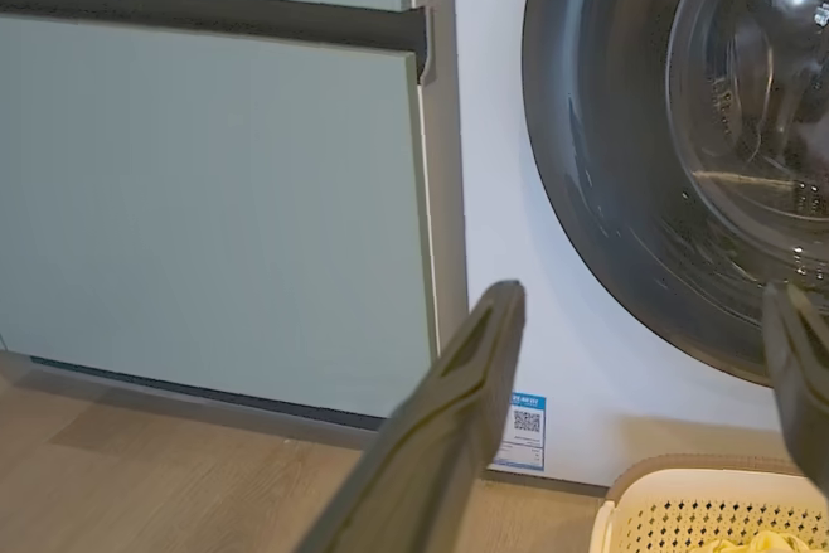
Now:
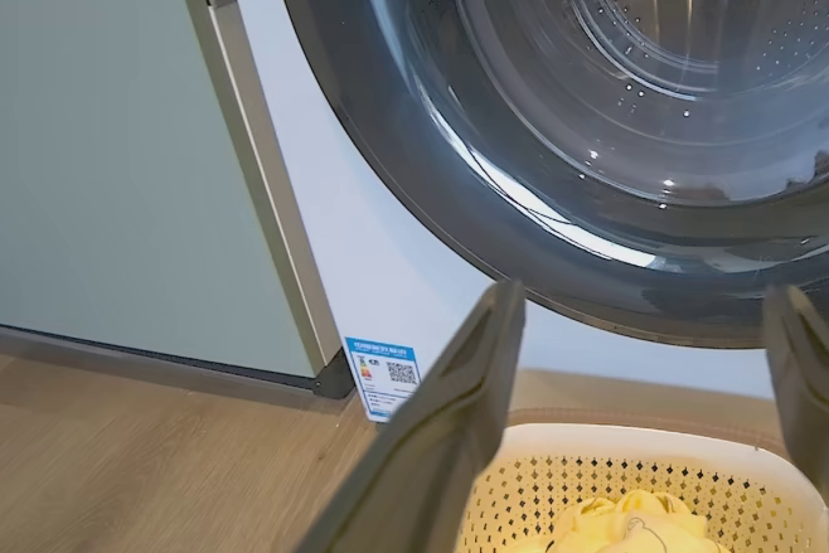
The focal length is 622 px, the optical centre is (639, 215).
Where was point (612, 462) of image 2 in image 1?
[738, 506]
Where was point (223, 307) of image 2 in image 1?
[360, 357]
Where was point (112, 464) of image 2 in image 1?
[217, 511]
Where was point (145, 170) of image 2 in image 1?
[319, 228]
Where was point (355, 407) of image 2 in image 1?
hidden
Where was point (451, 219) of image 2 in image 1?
[631, 283]
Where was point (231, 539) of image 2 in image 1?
out of view
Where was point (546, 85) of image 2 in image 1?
[719, 170]
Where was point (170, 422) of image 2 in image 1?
[269, 469]
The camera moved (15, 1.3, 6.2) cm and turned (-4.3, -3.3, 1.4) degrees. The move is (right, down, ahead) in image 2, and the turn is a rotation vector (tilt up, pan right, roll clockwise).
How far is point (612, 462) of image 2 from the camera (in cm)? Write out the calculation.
In image 1: (738, 506)
Lens distortion: small
Without the rotation = (738, 506) rotated by (4.3, 3.3, -1.4) degrees = (778, 451)
Disparity in x = 778 - 612 = 166 px
Pixels from centre = 778 - 639 = 139 px
Depth = (focal length * move right - pixels from centre * move ahead) / disparity = (622 * 15 - 139 * 6.2) / 166 = (9330 - 861.8) / 166 = 8468.2 / 166 = 51.0 cm
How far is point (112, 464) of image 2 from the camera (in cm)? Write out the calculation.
In image 1: (217, 511)
Lens distortion: too large to triangulate
Estimated depth ≈ 62.7 cm
